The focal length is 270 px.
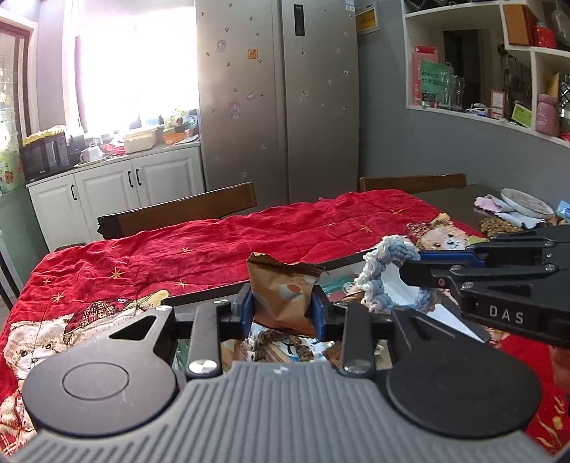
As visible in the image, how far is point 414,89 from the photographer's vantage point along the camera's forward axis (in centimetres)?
108.4

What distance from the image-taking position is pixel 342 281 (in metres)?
0.36

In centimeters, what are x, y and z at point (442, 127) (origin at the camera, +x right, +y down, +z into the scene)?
(73.3, -45.2, 99.4)

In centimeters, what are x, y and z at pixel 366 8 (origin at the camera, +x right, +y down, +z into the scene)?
(51.3, -133.0, 115.2)

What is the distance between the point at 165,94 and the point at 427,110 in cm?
180.2

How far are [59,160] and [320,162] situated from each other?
173.3 centimetres

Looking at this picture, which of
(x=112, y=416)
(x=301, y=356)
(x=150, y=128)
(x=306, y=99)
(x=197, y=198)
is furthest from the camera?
(x=150, y=128)

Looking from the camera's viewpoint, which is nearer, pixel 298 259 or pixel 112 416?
pixel 112 416

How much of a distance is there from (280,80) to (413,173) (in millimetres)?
848

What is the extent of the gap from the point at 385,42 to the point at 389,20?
14.3 cm

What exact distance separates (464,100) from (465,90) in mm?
58

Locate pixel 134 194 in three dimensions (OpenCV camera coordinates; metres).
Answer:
(-0.964, -0.210, 1.540)

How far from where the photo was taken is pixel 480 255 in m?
0.15

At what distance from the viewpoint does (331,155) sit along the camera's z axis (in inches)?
58.80

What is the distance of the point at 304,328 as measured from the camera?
13.2cm

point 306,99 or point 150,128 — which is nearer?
point 306,99

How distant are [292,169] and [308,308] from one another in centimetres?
136.4

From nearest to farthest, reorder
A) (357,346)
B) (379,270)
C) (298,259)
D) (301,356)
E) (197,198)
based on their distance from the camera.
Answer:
1. (357,346)
2. (379,270)
3. (301,356)
4. (298,259)
5. (197,198)

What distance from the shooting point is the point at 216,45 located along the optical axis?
3.455 ft

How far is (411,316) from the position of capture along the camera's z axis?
0.09m

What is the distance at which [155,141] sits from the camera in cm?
163.9

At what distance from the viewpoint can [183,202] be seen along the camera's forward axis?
0.69 meters

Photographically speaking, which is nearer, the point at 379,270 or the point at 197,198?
the point at 379,270
